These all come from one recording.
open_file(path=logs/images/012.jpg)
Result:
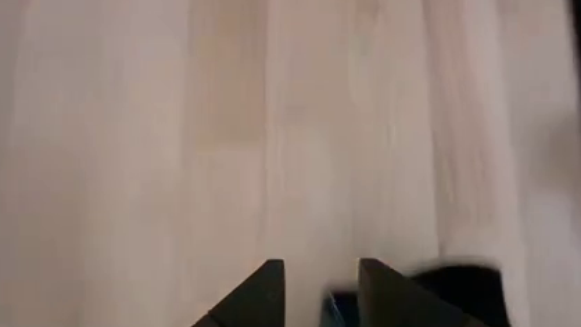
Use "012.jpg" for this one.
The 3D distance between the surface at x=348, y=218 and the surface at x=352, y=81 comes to 8.0 centimetres.
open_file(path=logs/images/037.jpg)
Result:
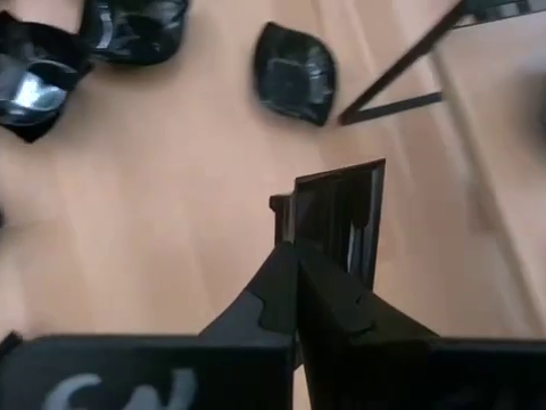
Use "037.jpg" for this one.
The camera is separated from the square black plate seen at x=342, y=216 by 12.8 centimetres.
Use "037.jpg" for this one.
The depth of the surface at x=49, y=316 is 29.0 centimetres.
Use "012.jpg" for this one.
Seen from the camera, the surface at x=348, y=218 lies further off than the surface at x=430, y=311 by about 16.6 centimetres.
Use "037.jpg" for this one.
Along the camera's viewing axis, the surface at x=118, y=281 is 30.7 centimetres out.
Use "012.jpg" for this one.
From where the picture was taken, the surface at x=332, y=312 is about 22.3 centimetres away.
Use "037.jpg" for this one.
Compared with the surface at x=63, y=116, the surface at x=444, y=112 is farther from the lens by 9.4 centimetres.
